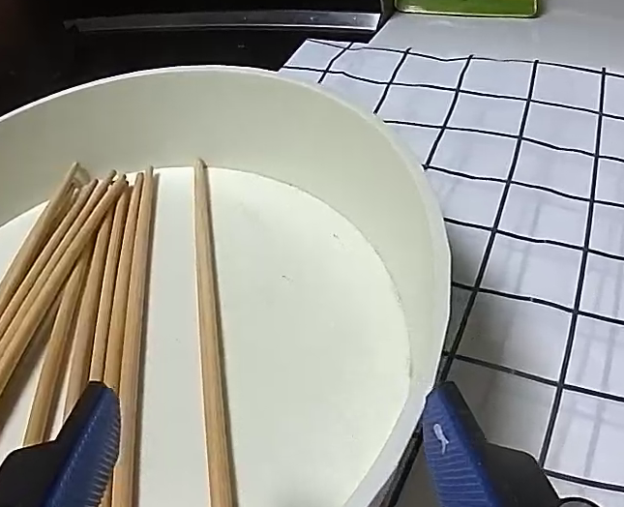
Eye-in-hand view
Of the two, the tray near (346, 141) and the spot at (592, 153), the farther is the spot at (592, 153).
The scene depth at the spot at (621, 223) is 27.3 cm.
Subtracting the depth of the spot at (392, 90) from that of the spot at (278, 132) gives -10.7 cm.
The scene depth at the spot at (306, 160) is 27.4 cm.
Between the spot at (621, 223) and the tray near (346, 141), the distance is 15.0 cm.
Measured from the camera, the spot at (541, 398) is 21.7 cm away.
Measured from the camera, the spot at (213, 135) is 29.9 cm away.
